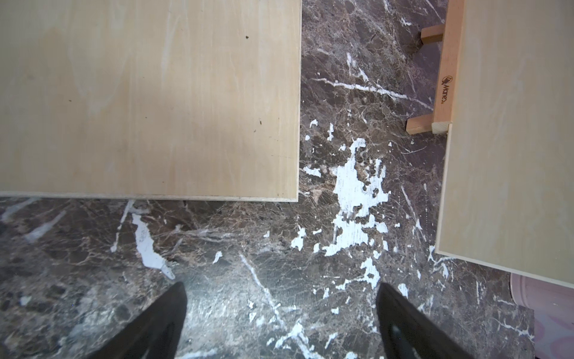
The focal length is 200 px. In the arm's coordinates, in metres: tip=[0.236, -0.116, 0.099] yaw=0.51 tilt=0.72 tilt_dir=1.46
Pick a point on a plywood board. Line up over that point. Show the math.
Plywood board: at (149, 99)
Going straight down, the gripper lands at: (232, 250)
Offset right in the image ≈ -0.067 m
Offset up in the image ≈ 0.111 m
Image right, in the arm's axes = (cos(yaw), sin(yaw)) = (cos(0.51), sin(0.51)) = (0.873, 0.488)
Image up, in the arm's axes = (-sin(yaw), cos(yaw)) = (-0.488, 0.873)
Move = offset right × image right + offset up × image up = -0.067 × (0.873, 0.488) + 0.111 × (-0.488, 0.873) = (-0.113, 0.064) m
Target = tip + move = (0.236, -0.116) + (-0.113, 0.064) = (0.123, -0.052) m
Length of the move = √((-0.113)² + 0.064²) = 0.130 m
Lined up to begin with (within 0.02 m)? 0.130 ≥ 0.02, so no
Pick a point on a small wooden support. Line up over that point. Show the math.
Small wooden support: at (445, 71)
Going straight down, the gripper lands at: (232, 250)
Offset right in the image ≈ 0.263 m
Offset up in the image ≈ 0.198 m
Image right, in the arm's axes = (cos(yaw), sin(yaw)) = (cos(0.51), sin(0.51)) = (0.873, 0.488)
Image up, in the arm's axes = (-sin(yaw), cos(yaw)) = (-0.488, 0.873)
Move = offset right × image right + offset up × image up = 0.263 × (0.873, 0.488) + 0.198 × (-0.488, 0.873) = (0.133, 0.301) m
Target = tip + move = (0.236, -0.116) + (0.133, 0.301) = (0.369, 0.185) m
Length of the move = √(0.133² + 0.301²) = 0.329 m
Lined up to begin with (within 0.02 m)? 0.329 ≥ 0.02, so no
